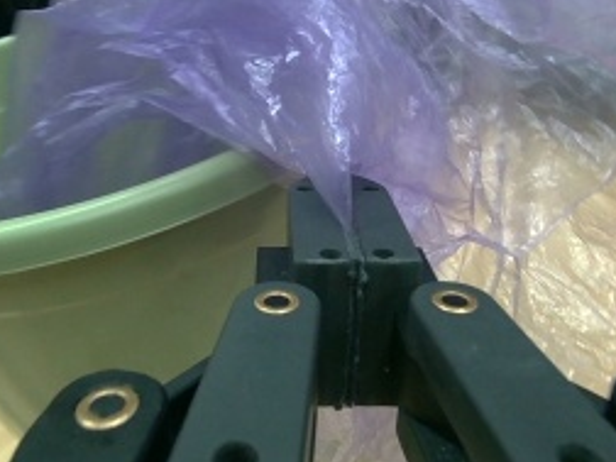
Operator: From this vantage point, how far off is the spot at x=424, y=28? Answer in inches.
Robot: 5.0
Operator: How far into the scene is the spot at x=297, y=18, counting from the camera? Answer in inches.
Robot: 4.7
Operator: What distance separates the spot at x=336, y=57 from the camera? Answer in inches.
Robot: 4.6
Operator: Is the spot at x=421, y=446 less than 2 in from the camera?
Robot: no
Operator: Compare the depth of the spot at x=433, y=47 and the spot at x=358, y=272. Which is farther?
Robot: spot at x=433, y=47
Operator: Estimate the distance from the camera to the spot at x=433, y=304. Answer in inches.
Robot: 2.9
